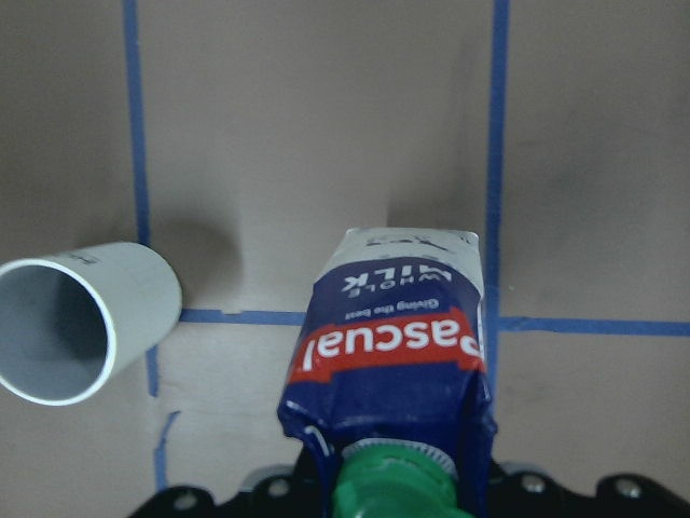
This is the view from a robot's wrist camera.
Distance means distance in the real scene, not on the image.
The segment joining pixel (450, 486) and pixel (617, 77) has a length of 0.296 metres.
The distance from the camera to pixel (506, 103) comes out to 0.321 metres.
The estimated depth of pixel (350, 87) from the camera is 0.328 metres.
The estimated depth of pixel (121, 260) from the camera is 0.317 metres.
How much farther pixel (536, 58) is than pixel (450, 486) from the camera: 0.201 metres.
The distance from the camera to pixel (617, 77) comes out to 0.312 metres.
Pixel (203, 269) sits 0.359 metres from the camera.
